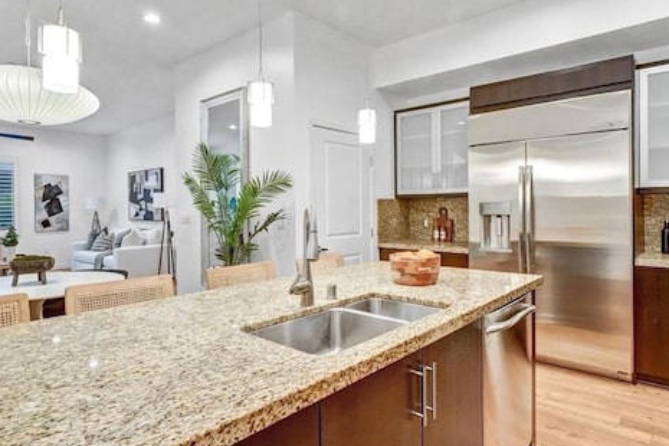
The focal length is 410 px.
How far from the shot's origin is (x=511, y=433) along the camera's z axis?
184 centimetres

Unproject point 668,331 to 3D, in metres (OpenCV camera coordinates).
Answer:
(2.28, 0.74, 2.78)

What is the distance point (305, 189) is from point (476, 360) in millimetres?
2243

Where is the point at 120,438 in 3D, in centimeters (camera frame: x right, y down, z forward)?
(-35, 35, 69)

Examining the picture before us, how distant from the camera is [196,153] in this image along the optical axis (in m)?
4.34

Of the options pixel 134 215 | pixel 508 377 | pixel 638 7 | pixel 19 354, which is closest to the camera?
pixel 19 354

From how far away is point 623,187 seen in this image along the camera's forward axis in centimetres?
283

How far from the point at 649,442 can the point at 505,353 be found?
124 cm

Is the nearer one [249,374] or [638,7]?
[249,374]

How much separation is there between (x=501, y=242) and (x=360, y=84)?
201cm

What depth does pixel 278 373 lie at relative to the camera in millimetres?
939

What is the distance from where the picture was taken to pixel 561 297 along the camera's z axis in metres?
3.14

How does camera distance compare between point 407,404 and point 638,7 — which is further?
point 638,7

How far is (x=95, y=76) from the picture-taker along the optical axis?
509 cm

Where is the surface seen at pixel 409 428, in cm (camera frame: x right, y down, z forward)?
(22, 60, 123)

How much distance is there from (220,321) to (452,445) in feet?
2.94

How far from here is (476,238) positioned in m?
3.61

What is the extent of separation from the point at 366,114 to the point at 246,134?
5.87 feet

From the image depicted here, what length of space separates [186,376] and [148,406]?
14 centimetres

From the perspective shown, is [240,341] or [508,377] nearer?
[240,341]

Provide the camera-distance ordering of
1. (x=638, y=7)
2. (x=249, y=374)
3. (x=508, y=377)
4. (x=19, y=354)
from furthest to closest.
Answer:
(x=638, y=7) > (x=508, y=377) > (x=19, y=354) > (x=249, y=374)

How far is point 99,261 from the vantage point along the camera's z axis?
6.82 metres

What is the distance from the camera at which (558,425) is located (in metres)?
2.40
